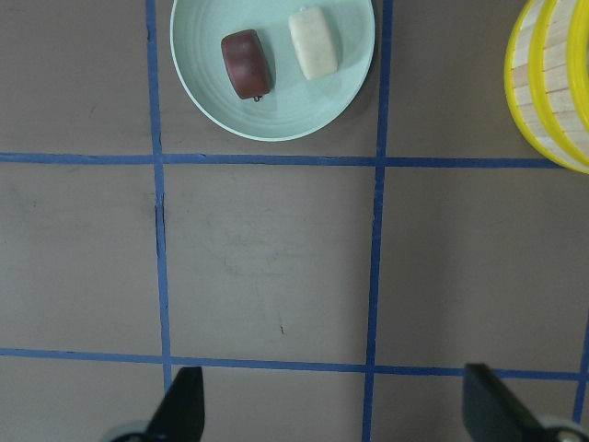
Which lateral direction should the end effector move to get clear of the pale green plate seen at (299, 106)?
Right.
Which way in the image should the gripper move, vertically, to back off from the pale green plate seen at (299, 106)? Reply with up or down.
Down.
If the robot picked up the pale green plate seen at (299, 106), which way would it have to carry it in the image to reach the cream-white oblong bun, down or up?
Up.
